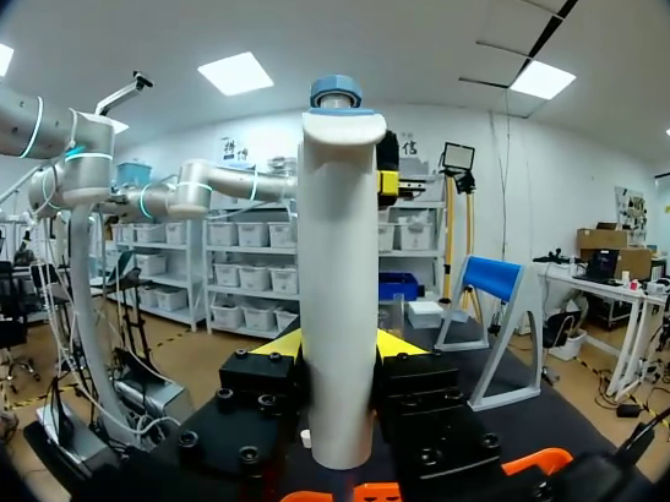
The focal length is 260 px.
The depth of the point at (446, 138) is eight feet.
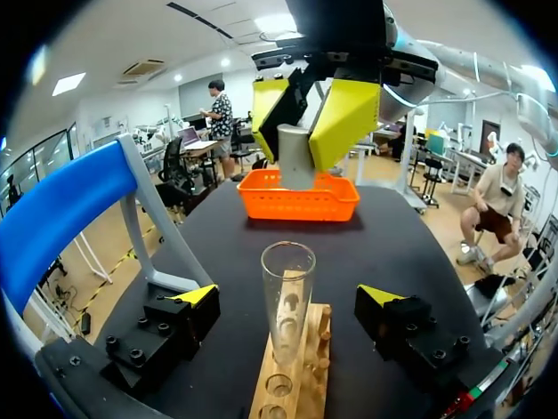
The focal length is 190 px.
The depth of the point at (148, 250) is five feet.
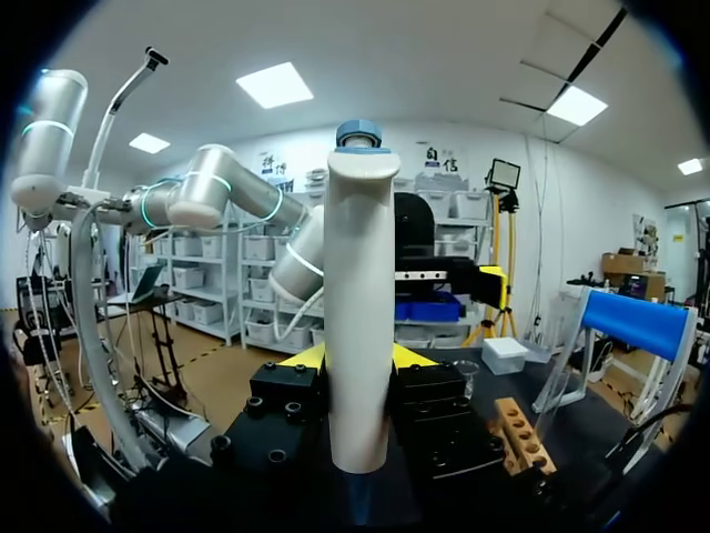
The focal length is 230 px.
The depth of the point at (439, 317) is six feet.
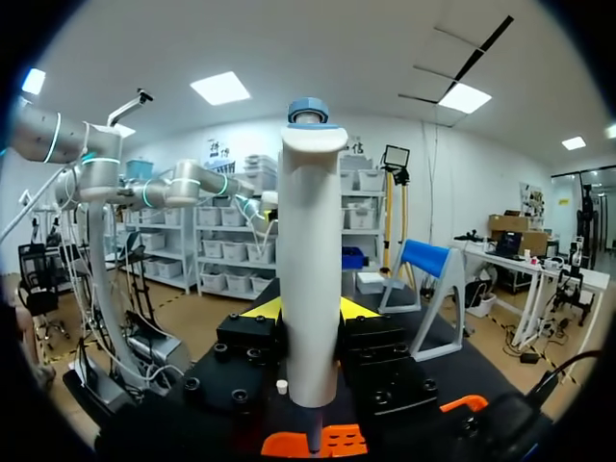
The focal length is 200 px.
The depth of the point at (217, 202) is nine feet.
